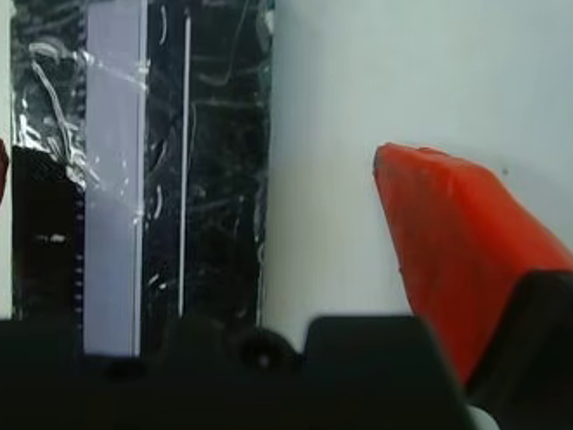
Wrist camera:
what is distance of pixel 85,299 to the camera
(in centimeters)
roughly 11.5cm

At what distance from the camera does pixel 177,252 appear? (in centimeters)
roughly 11.7cm

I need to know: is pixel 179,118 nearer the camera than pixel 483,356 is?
no

